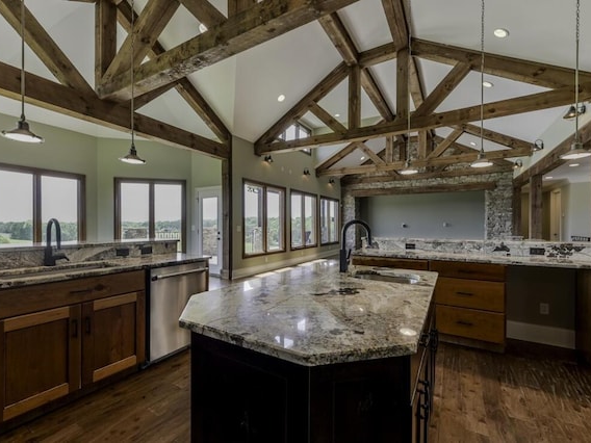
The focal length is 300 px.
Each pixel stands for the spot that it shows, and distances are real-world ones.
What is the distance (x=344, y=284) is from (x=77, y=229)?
24.0 ft

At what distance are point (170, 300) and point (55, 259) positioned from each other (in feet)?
3.14

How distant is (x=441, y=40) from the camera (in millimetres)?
4760

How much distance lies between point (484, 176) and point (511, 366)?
28.8 feet

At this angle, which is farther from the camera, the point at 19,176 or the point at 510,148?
the point at 510,148

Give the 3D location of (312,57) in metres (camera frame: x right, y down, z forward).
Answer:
(0.30, -2.91, 5.38)

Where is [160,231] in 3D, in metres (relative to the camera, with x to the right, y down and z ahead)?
(-3.47, 0.26, 7.66)

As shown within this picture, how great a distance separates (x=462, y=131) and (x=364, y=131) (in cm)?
350

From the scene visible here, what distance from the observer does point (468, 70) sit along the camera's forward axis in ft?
15.8

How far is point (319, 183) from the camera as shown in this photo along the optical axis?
33.7 ft

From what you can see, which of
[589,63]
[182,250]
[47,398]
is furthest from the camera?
[182,250]

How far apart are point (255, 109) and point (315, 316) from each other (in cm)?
544

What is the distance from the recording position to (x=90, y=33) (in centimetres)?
417

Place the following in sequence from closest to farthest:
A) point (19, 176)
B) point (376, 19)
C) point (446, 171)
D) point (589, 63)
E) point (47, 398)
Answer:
1. point (47, 398)
2. point (589, 63)
3. point (376, 19)
4. point (19, 176)
5. point (446, 171)

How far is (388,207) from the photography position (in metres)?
12.2

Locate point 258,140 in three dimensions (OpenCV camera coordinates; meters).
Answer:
(-0.87, -1.87, 6.99)

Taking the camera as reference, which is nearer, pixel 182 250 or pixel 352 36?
pixel 352 36

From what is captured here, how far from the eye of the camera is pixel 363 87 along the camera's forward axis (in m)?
6.58

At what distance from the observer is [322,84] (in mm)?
6397

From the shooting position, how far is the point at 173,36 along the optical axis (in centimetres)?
449

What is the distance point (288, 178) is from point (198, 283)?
19.0 feet

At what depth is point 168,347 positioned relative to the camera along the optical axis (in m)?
2.74
